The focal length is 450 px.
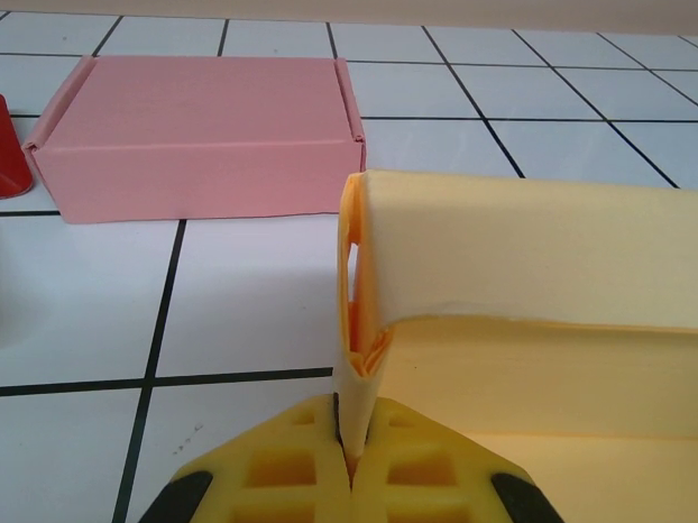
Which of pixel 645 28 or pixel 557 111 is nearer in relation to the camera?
pixel 557 111

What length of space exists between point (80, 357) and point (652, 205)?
0.187 m

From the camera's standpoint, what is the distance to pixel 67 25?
398mm

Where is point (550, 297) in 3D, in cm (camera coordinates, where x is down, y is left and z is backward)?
(0.5, -2.8, -6.2)

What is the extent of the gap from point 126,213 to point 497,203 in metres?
0.198

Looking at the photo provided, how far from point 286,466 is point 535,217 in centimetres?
5.8

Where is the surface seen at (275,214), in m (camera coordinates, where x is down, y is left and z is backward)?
(-0.024, 0.038, -0.232)

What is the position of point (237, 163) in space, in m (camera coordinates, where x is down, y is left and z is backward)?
(-0.046, 0.053, -0.209)

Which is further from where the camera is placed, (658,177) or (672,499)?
(658,177)

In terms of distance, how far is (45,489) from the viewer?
13.6 centimetres

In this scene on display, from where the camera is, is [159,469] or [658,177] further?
[658,177]

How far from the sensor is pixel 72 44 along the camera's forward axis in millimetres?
370

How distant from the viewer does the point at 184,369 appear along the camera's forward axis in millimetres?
168

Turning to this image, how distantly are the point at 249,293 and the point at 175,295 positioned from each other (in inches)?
1.25

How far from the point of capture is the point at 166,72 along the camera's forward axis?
25.0 cm

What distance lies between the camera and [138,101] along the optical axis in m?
0.226

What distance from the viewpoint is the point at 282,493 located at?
2.27 inches

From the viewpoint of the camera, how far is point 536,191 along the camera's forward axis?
79 millimetres

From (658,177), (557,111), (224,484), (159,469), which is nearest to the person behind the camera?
(224,484)

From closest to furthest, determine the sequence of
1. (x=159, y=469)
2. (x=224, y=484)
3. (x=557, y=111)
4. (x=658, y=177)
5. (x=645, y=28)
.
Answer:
(x=224, y=484)
(x=159, y=469)
(x=658, y=177)
(x=557, y=111)
(x=645, y=28)

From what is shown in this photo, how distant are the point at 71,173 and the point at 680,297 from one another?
227mm

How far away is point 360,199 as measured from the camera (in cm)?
7.8
